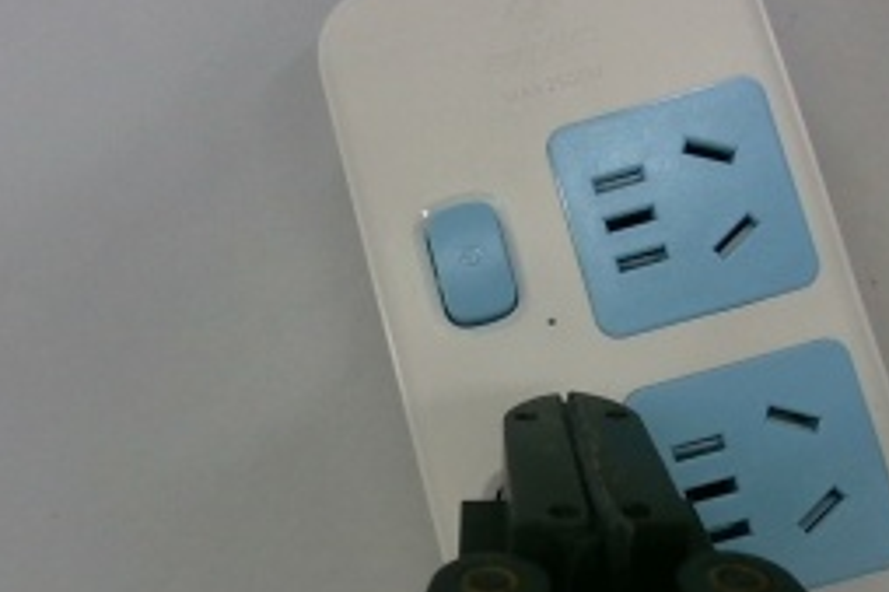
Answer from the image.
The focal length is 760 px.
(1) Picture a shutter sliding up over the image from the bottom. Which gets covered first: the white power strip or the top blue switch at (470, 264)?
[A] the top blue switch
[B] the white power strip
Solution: A
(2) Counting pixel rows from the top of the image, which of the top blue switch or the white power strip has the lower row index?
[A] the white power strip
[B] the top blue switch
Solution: A
